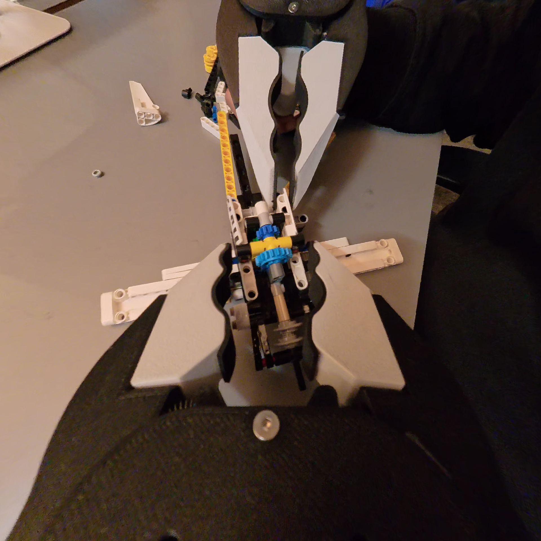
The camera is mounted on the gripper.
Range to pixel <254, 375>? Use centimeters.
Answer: Roughly 15.4 centimeters.
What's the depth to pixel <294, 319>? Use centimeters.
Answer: Roughly 13.4 centimeters.
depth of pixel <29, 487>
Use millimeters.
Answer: Roughly 122 millimeters.
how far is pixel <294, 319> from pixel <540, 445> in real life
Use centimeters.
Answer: Roughly 14.3 centimeters.
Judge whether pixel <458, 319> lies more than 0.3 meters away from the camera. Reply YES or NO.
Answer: NO.
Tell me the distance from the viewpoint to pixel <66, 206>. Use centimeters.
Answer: Roughly 19.9 centimeters.
